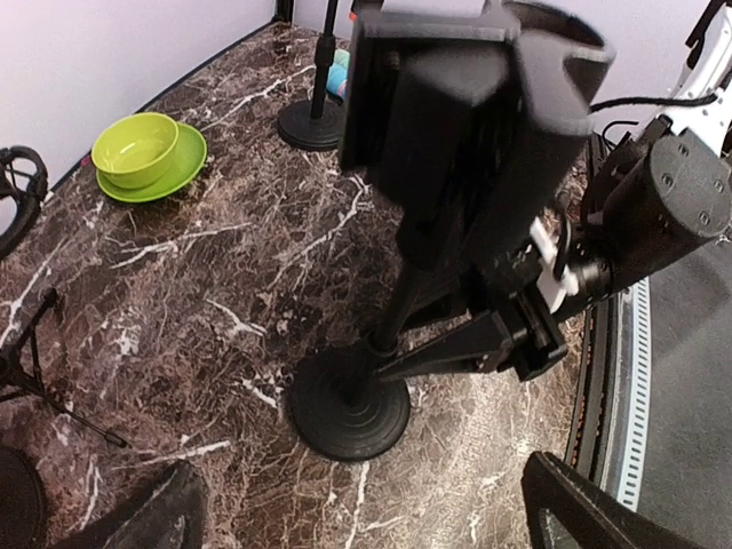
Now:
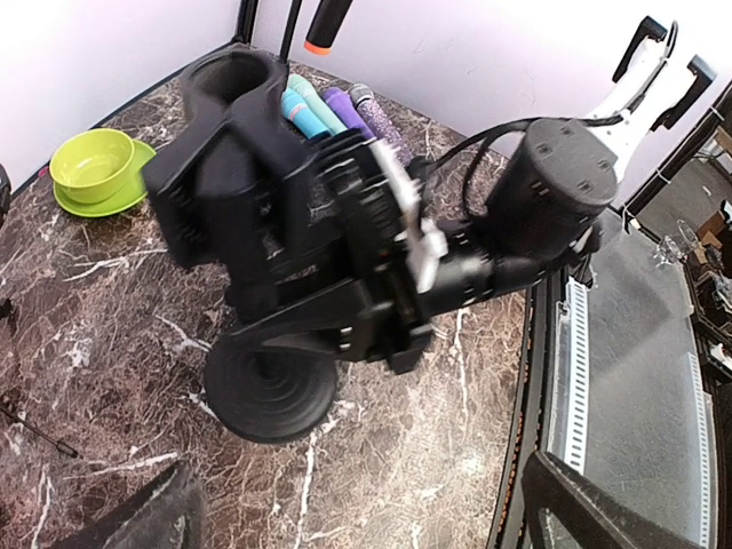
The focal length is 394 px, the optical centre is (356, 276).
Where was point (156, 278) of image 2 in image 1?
[206, 261]
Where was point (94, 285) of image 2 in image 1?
[142, 271]
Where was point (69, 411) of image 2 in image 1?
[117, 400]
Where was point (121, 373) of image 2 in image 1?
[172, 360]
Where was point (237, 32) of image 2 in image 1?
[277, 11]
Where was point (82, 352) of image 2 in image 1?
[131, 340]
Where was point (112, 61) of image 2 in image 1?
[150, 46]
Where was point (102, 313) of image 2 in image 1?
[151, 299]
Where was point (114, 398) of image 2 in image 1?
[165, 386]
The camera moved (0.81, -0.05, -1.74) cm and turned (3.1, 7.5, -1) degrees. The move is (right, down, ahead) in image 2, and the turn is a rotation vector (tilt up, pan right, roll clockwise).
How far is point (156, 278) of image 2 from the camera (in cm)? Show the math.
Same point in image 1: (206, 261)
Lens distortion: too large to triangulate
Estimated depth ≈ 39.4 cm
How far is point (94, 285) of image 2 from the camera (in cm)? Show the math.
Same point in image 1: (142, 271)
Lens distortion: too large to triangulate
Estimated depth ≈ 36.5 cm
